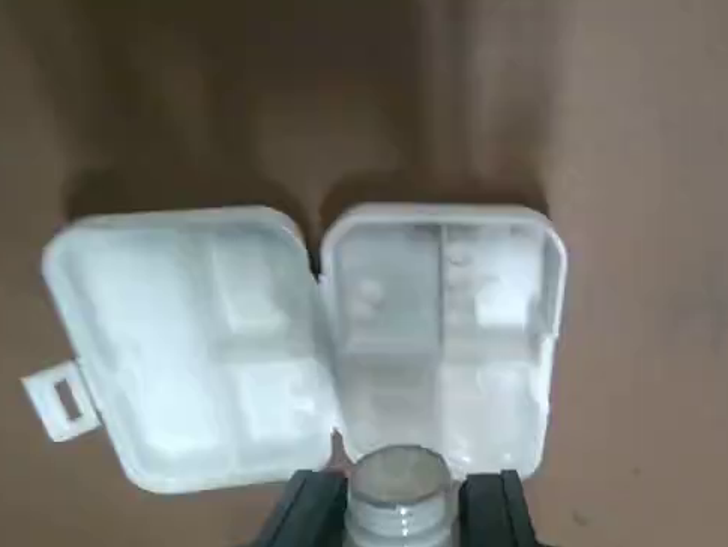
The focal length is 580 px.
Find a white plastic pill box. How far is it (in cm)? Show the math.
Location: (439, 221)
Endpoints: (75, 353), (555, 342)
Apparent size = √((555 − 75)² + (353 − 342)²) = 480 px
True size ≈ 15.2 cm
Depth = focal length × true size ÷ apparent size = 580 × 15.2 ÷ 480 = 18.4 cm
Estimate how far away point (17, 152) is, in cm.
17.1
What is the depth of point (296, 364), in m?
0.20
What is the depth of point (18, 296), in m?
0.20
